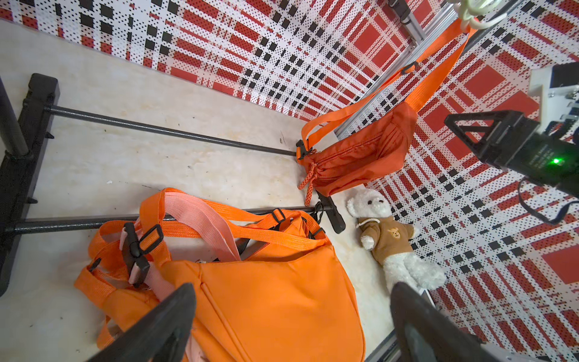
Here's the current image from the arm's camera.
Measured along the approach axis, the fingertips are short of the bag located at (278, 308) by 9.7 centimetres.
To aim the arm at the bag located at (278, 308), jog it 1.8 centimetres to the left and 16.3 centimetres down.
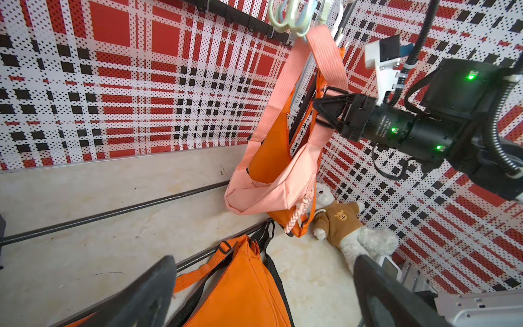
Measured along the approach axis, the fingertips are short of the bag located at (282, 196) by 21.9 centimetres.
